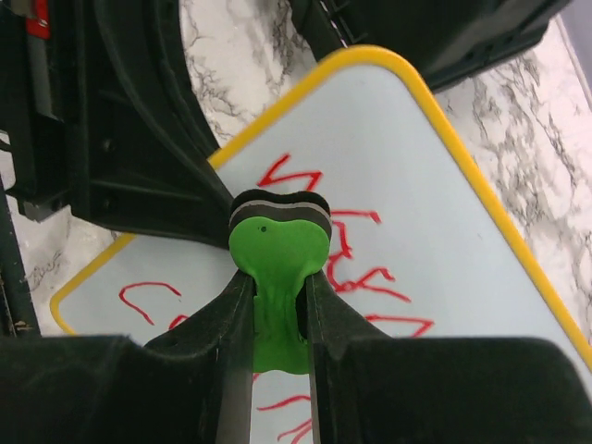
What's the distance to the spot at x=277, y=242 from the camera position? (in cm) 12.2 cm
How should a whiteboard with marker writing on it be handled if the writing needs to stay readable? Hold it by its edges so the writing doesn't get smudged.
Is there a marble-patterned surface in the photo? Yes, a marble-patterned surface is visible.
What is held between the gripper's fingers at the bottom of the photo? A green object with a black top
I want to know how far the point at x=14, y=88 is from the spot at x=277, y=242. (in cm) 11.1 cm
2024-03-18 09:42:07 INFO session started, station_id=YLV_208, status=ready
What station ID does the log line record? The log line records the station ID YLV_208.
